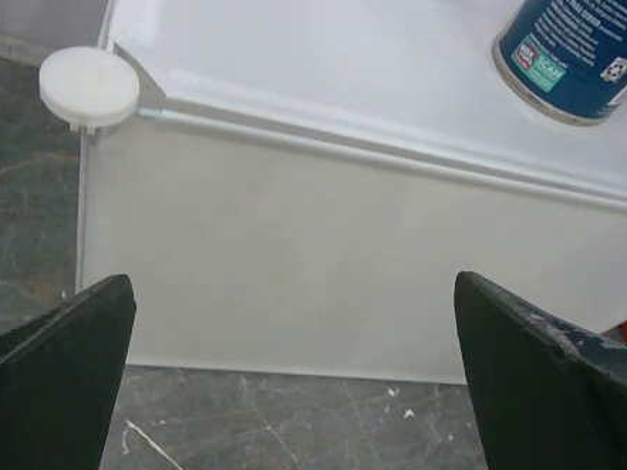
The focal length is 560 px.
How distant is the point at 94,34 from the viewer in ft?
1.899

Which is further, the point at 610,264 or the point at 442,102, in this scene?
the point at 610,264

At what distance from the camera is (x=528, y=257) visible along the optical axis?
13.45 inches

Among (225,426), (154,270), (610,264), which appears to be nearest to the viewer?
(154,270)

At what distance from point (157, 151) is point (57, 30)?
0.431 metres

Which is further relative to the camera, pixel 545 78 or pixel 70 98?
pixel 545 78

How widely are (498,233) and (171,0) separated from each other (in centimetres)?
21.1

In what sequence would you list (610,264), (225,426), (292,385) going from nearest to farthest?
(610,264), (225,426), (292,385)

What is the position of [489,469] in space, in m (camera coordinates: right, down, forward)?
(0.039, 0.051, 0.124)

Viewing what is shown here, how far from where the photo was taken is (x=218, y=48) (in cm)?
24.4

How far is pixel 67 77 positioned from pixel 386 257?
0.201 meters

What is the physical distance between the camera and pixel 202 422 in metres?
0.461

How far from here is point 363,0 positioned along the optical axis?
12.28 inches

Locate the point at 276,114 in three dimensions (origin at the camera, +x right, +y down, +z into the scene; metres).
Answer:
(-0.016, -0.052, 0.235)

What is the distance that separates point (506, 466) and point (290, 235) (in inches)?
7.93

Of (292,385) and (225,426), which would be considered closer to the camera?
(225,426)

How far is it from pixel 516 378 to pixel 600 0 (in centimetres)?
23.6

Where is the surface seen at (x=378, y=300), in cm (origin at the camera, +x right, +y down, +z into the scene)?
(4.4, 4.4, 38.1)

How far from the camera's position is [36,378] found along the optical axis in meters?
0.094

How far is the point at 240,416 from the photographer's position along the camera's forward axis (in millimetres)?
474

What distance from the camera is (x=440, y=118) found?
0.277m

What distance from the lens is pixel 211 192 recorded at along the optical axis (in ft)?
0.870

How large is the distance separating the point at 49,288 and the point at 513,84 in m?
0.399
